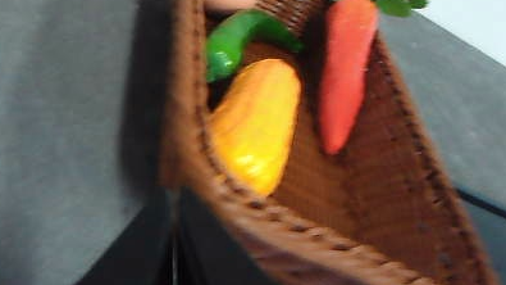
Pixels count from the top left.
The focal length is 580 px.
In the end effector frame, what up/down move lines me up with the brown wicker basket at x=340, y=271? I need it in centimeters.
9.8 centimeters down
For the corn, what's the left/right correction for the gripper? I need it in centimeters.
4.2 centimeters right
What is the current distance between the fingertips and the green vegetable? I need it in centimeters.
Roughly 26.7 centimeters
Identify whether the brown wicker basket is left or right of the gripper in the image.
Right
How far left/right must the TCP travel to sit in line with the red-orange carrot? I need it in centimeters.
12.5 centimeters right
